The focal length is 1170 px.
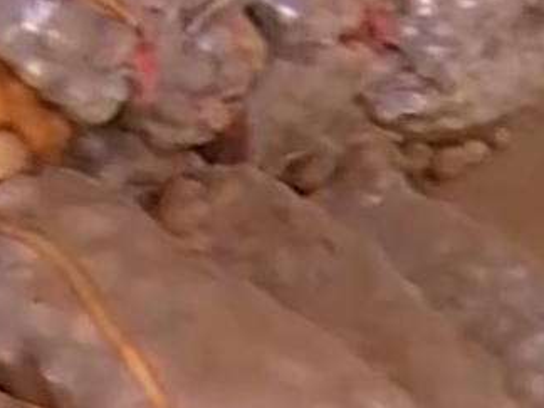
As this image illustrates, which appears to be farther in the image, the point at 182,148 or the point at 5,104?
the point at 182,148

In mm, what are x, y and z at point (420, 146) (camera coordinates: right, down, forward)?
(275, -106, 2189)

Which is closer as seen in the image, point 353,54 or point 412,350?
point 412,350

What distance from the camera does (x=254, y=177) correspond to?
1.744m

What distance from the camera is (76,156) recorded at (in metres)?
1.713

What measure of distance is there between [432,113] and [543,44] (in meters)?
0.371

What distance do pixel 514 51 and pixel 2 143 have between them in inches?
49.38

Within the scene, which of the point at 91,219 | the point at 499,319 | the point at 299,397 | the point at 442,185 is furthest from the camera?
the point at 442,185

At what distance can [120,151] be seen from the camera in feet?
5.683

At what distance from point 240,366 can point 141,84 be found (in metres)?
0.445

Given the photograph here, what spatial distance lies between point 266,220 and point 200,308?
361 millimetres

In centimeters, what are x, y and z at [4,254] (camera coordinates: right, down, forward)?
(-31.1, 5.9, 134.7)

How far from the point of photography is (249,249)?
1588 millimetres

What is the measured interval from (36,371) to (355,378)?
1.171ft

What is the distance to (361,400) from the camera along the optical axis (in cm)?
122.8

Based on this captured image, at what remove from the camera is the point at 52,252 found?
1341 millimetres

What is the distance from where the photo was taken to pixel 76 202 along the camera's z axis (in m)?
1.431

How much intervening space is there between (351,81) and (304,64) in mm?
235

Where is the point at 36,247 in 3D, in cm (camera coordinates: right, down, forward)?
(-27.3, 5.1, 134.6)

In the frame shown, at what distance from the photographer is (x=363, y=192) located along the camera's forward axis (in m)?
1.908

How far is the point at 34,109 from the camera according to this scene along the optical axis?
1.475 meters

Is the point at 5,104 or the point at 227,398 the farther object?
the point at 5,104

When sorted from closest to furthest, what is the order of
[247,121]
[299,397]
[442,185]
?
[299,397] → [247,121] → [442,185]
